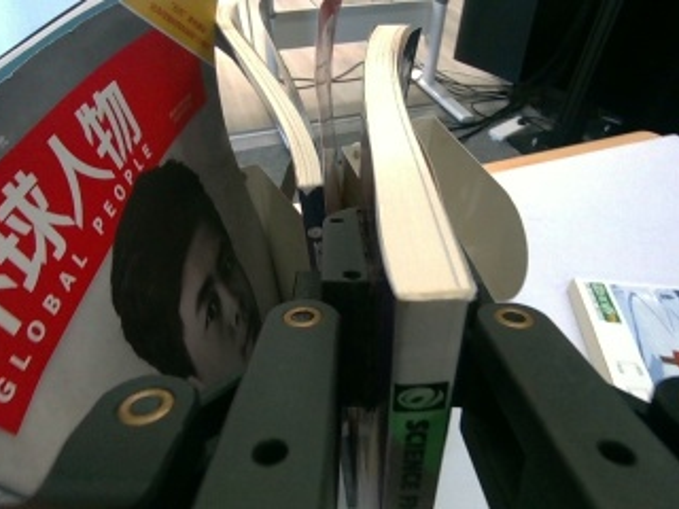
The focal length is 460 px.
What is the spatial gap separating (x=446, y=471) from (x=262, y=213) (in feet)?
0.732

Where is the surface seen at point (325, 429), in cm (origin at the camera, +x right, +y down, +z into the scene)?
(-0.2, 2.1, 5.5)

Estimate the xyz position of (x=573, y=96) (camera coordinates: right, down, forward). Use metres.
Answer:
(0.851, -0.574, 1.637)

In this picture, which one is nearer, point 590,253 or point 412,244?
point 412,244

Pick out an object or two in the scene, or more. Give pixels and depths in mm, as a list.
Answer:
- red-and-white cover (39, 232): 149 mm

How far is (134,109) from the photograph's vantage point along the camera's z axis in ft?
0.652

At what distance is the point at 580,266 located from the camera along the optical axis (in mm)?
462

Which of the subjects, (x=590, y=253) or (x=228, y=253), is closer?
(x=228, y=253)

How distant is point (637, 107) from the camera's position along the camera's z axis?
159.7 centimetres

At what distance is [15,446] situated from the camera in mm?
132

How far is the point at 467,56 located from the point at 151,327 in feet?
7.555

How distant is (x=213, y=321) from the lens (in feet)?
0.809

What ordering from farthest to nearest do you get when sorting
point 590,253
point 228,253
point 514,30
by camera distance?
1. point 514,30
2. point 590,253
3. point 228,253

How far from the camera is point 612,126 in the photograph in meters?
1.870

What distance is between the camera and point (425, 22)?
2.028 m

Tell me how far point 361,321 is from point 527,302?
1.266ft

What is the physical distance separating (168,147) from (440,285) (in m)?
0.197

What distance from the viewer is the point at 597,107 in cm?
167.1
